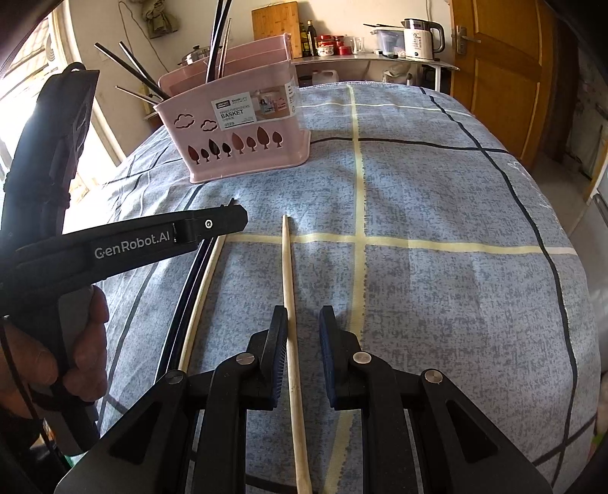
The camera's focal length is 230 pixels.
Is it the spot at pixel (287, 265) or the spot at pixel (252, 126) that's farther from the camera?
the spot at pixel (252, 126)
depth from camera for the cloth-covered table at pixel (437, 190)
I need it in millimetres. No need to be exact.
169mm
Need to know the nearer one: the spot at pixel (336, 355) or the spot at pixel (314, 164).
the spot at pixel (336, 355)
